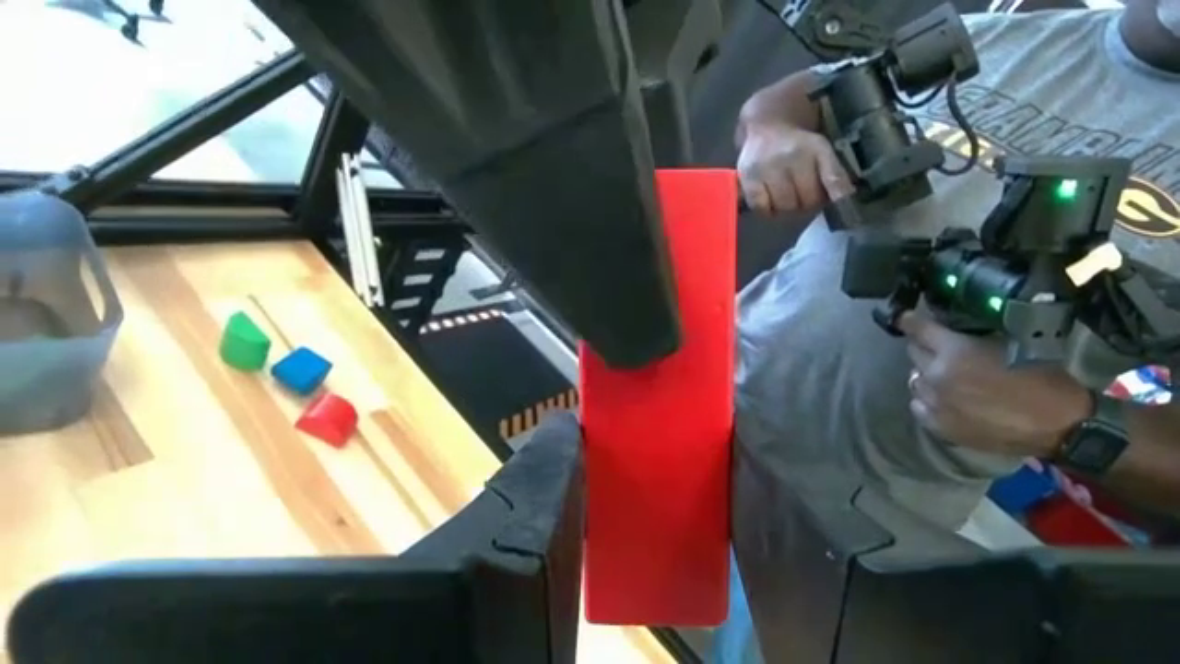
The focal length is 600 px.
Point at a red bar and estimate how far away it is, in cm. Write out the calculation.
Position in the image: (657, 408)
Edge pixels: (582, 395), (732, 398)
Size in the image = √((732 − 582)² + (398 − 395)²) = 150 px
Real size ≈ 2.4 cm
Distance = focal length × real size ÷ size in the image = 600 × 2.4 ÷ 150 = 9.6 cm
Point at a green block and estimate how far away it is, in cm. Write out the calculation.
Position in the image: (244, 340)
Edge pixels: (237, 368), (252, 323)
Size in the image = √((252 − 237)² + (368 − 323)²) = 47 px
Real size ≈ 3.7 cm
Distance = focal length × real size ÷ size in the image = 600 × 3.7 ÷ 47 = 47.2 cm
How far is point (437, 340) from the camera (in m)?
1.91
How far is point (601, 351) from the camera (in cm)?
9.0
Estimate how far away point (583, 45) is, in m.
0.07
